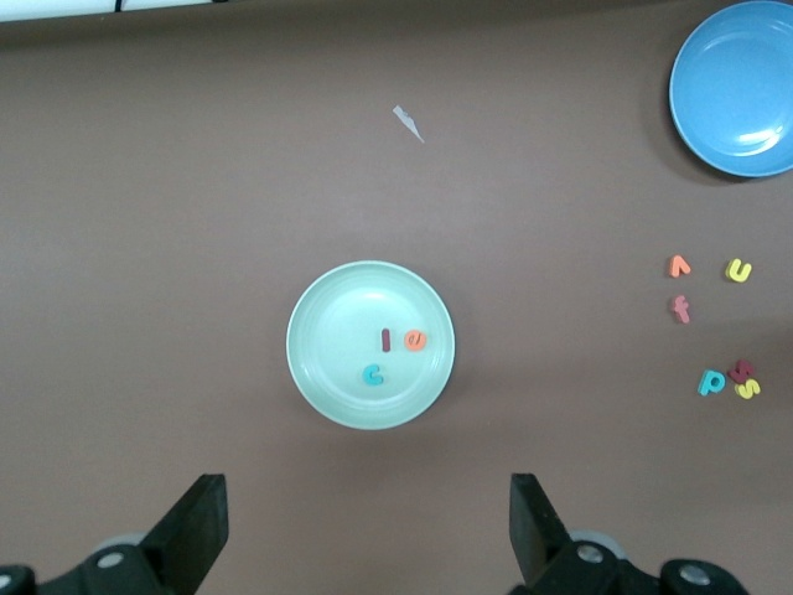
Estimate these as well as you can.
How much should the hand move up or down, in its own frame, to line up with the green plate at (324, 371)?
down: 5.6 cm

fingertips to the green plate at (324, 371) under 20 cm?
no

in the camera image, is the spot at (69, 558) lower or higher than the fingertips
lower

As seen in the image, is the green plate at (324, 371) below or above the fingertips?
above

